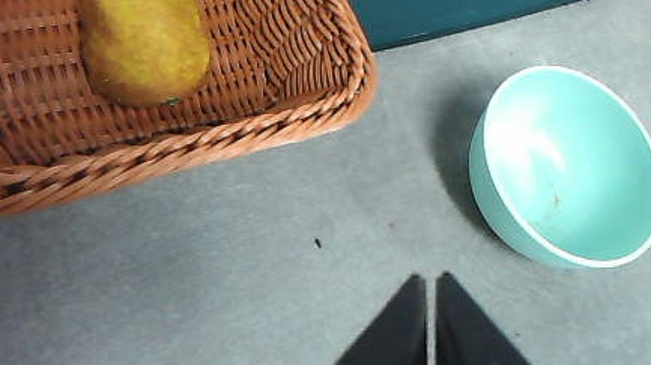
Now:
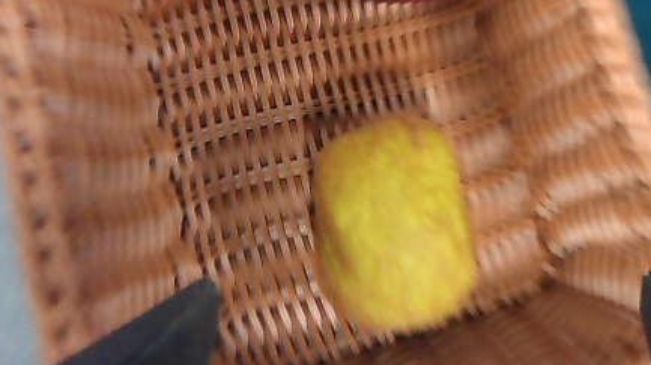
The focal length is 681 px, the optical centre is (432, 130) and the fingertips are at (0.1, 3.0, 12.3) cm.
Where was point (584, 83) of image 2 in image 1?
out of view
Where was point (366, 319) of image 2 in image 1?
[126, 78]
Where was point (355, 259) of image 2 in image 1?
[117, 29]
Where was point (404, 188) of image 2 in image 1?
out of view
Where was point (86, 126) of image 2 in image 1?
out of view
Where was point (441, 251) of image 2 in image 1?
[184, 31]
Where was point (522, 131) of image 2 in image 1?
[247, 5]
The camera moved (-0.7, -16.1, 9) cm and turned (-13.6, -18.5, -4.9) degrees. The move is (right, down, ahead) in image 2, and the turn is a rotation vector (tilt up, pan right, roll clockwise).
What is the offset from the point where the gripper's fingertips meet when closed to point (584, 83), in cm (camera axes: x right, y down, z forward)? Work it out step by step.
Same point in image 1: out of view, so can't triangulate
Estimated depth ≈ 23.9 cm
Right of the camera = (x - centre x) · depth / focal length = (584 - 432) · 23.9 / 681 = 5.3 cm
Down from the camera = (y - centre y) · depth / focal length = (83 - 130) · 23.9 / 681 = -1.6 cm
Offset = (right, down, depth) - fingertips = (5.3, -1.6, 23.9) - (0.1, 3.0, 12.3) = (5.2, -4.6, 11.6) cm
Would closing now pinch that exact spot? no
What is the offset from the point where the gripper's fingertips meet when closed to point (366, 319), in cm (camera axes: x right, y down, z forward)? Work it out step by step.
Same point in image 1: (126, 78)
Lens distortion: small
Corrected for the turn = (126, 78) rotated by (13.6, 18.5, 4.9) degrees = (368, -96)
Shift in y = -96 - 319 = -415 px
Pixels from centre = -96 - 130 = -226 px
Depth = (focal length · move down - pixels from centre · move ahead) / shift = (681 · (-16.1) - (-226) · 9) / (-415) = (-10964.1 - (-2034)) / (-415) = -8930.1 / (-415) = 21.5 cm
Right of the camera = (x - centre x) · depth / focal length = (366 - 432) · 21.5 / 681 = -2.1 cm
Down from the camera = (y - centre y) · depth / focal length = (319 - 130) · 21.5 / 681 = 6.0 cm
Offset = (right, down, depth) - fingertips = (-2.1, 6.0, 21.5) - (0.1, 3.0, 12.3) = (-2.2, 3.0, 9.2) cm
Would closing now pinch that exact spot? no
